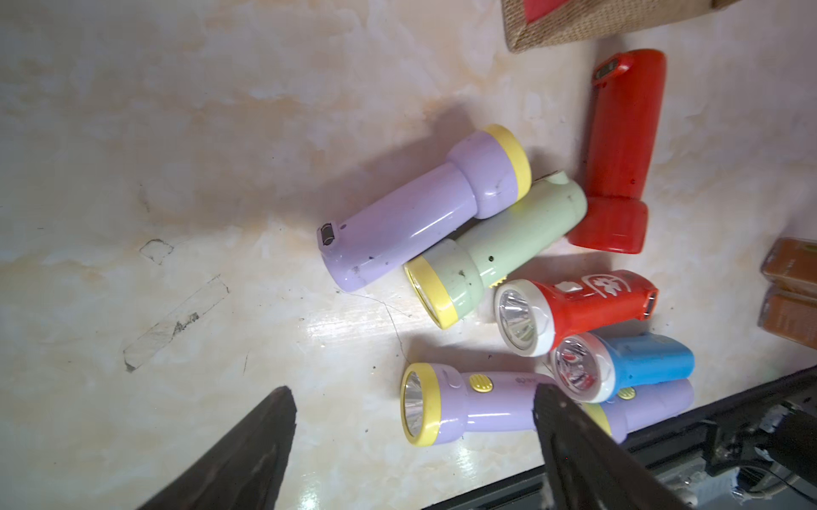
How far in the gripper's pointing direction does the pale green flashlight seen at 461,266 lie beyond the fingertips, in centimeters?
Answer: 7.3 cm.
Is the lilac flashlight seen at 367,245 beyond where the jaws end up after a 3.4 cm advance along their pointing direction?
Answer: Yes.
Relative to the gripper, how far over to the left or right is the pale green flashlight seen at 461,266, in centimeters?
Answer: Right 2.7 cm.
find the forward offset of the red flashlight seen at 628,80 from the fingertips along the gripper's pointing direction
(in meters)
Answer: 0.141 m.
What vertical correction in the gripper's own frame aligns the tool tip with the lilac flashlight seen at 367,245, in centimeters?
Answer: Up 2.2 cm.
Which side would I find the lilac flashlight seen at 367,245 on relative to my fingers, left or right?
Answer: Left.
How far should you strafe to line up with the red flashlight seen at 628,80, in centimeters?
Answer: Right 13.6 cm.
